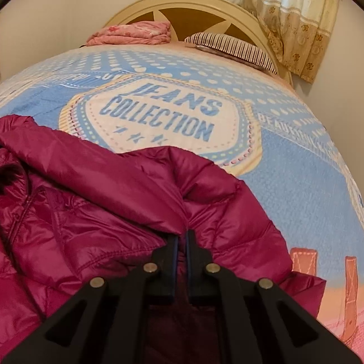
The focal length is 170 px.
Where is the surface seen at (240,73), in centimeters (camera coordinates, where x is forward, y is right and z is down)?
(60.9, 25.7, -48.2)

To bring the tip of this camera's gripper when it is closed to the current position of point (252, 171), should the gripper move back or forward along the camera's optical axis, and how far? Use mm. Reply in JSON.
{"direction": "forward", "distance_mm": 76}

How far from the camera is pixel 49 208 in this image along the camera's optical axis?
104 mm

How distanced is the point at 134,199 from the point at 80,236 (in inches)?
1.82

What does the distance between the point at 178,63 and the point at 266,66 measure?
755 millimetres

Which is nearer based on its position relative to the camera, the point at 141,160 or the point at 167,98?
the point at 141,160

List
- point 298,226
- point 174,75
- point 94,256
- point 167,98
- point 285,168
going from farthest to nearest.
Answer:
point 174,75 → point 167,98 → point 285,168 → point 298,226 → point 94,256

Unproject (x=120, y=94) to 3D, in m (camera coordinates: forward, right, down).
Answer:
(0.267, -0.109, -0.159)

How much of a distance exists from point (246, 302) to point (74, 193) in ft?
0.443

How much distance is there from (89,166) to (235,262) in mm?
128

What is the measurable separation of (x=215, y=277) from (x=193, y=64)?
2.128 ft

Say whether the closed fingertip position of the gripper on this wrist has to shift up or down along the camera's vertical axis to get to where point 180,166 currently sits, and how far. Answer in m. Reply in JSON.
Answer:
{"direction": "up", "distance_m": 0.056}

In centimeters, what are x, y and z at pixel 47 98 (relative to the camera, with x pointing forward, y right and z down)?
(24.1, -27.6, -17.8)

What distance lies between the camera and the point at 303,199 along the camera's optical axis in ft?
0.628

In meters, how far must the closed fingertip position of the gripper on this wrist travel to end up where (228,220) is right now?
0.038

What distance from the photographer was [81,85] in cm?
28.8

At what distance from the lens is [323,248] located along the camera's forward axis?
0.148 m

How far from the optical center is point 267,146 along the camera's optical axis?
9.76 inches

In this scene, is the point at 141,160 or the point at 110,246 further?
the point at 141,160

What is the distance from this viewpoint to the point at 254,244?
0.118 meters

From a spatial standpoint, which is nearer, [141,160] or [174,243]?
[174,243]

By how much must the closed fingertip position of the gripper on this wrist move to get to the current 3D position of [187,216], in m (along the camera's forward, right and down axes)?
(0.000, 0.004, -0.017)

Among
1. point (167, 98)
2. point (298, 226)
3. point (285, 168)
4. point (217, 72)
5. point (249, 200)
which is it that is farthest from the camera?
point (217, 72)

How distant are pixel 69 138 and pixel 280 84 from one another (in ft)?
3.465

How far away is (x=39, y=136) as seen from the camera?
0.402 ft

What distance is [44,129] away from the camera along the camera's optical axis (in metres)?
0.130

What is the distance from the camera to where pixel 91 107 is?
231mm
